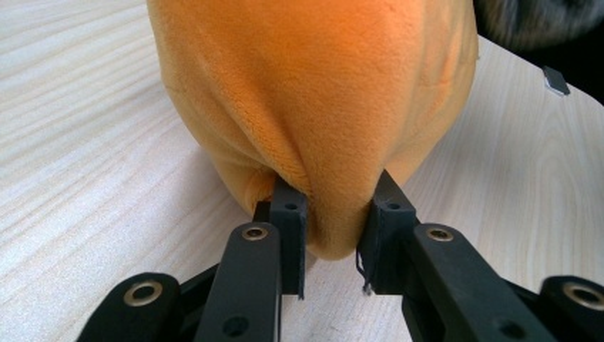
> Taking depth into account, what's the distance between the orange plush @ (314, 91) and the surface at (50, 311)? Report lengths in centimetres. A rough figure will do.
about 11 cm
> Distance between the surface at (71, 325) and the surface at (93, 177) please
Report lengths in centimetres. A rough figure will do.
about 6 cm
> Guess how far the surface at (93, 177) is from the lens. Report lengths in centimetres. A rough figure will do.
about 13 cm
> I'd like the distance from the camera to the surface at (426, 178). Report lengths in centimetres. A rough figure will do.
about 19 cm
